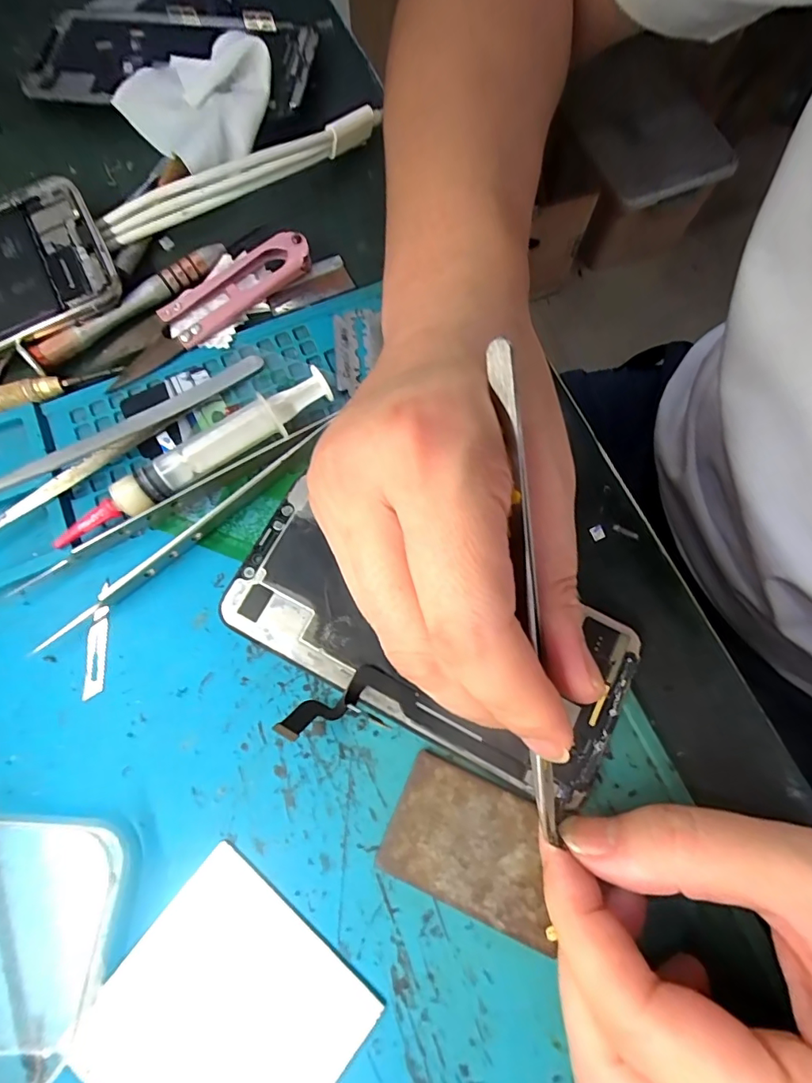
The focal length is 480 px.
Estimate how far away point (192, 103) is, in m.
0.211
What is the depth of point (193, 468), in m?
0.172
